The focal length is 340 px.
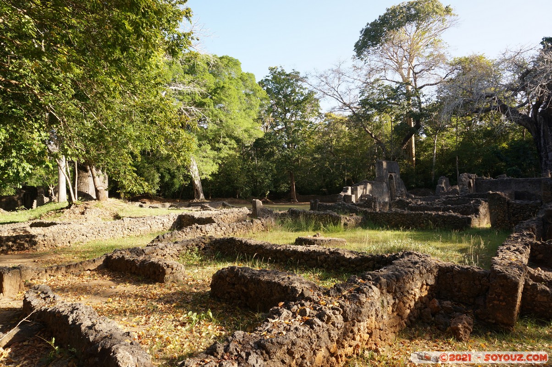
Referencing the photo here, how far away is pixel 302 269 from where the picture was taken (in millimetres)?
7059

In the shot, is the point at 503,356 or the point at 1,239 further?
the point at 1,239

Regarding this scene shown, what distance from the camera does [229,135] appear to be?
30906 mm

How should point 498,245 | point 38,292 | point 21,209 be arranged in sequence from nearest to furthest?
point 38,292, point 498,245, point 21,209

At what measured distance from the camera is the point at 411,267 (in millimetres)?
4816

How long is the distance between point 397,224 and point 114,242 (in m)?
10.00

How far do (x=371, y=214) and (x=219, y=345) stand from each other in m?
11.4

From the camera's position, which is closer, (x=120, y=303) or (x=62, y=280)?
(x=120, y=303)

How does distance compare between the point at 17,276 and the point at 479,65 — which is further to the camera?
the point at 479,65

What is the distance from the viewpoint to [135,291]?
6004 mm

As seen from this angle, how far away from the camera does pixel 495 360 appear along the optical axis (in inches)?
142

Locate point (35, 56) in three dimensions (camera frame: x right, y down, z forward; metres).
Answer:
(-4.48, -2.36, 6.27)

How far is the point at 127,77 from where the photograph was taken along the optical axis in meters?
8.45

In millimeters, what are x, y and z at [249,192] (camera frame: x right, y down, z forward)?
(-2651, 929, 33312)

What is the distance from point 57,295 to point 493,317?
604 centimetres

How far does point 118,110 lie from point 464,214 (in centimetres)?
1270

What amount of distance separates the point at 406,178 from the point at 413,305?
30.3 meters

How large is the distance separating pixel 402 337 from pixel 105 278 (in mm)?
5865

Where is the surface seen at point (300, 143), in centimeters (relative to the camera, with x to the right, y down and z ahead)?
(254, -411, 3494)

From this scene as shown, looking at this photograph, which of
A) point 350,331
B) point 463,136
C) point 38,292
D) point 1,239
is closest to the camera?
point 350,331

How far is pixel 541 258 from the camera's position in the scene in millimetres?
6355

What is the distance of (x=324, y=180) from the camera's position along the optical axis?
34875 millimetres

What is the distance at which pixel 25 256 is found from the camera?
9.42 meters
